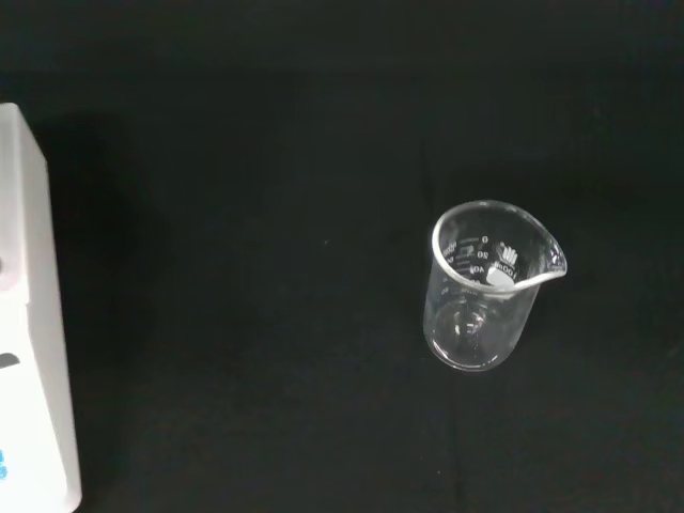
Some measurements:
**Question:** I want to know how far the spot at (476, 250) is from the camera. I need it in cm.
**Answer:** It's 33.0 centimetres away.

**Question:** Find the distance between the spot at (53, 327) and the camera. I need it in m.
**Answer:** It's about 0.317 metres away.

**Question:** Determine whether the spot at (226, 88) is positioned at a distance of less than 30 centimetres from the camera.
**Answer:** nope

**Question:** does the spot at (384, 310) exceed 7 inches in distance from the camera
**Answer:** yep

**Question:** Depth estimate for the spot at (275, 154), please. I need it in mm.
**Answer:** About 437 millimetres from the camera.

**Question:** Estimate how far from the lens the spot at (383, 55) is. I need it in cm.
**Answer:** Approximately 50.6 centimetres.

